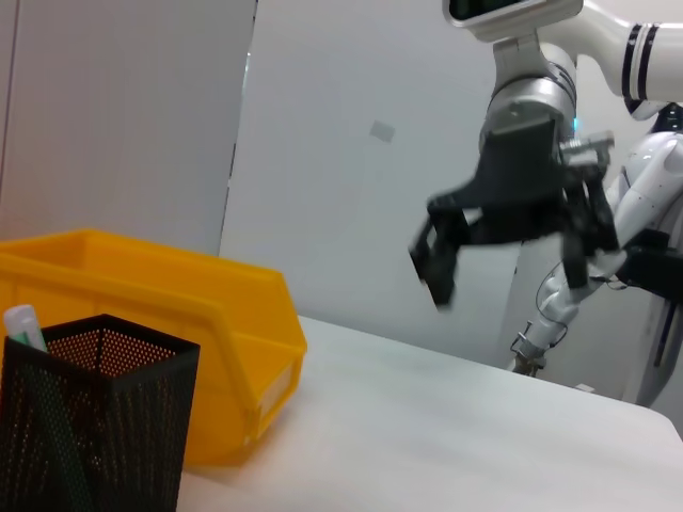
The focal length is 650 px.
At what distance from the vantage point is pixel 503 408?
67.3 centimetres

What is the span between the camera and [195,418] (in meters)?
0.447

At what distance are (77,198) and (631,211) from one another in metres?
1.643

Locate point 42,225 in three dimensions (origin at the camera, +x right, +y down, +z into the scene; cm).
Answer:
(-25.7, -2.9, 57.7)

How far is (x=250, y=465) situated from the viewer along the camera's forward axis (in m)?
0.473

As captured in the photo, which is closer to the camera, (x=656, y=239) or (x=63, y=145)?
(x=63, y=145)

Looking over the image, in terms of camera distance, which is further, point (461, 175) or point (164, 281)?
point (461, 175)

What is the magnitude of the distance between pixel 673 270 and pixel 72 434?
74.97 inches

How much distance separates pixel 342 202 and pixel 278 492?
0.495 metres

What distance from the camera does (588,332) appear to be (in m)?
2.519

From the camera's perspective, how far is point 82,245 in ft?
1.874

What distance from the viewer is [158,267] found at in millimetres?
566

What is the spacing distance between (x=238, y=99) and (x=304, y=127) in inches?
3.80

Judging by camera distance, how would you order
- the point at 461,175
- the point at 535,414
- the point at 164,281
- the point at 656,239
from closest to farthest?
1. the point at 164,281
2. the point at 535,414
3. the point at 461,175
4. the point at 656,239

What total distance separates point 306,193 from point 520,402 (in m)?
0.386

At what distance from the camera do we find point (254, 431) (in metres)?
0.444

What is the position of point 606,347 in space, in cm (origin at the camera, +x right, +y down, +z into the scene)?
(104.1, 34.0, 250.8)

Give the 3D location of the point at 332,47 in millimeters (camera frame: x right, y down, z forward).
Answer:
(-2, -274, 845)

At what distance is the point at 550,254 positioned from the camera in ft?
8.224

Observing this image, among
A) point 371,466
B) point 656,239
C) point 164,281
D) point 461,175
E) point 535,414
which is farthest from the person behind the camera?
point 656,239

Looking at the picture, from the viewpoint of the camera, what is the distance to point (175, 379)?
354mm

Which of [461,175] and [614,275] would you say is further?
[614,275]

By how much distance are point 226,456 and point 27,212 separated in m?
0.269
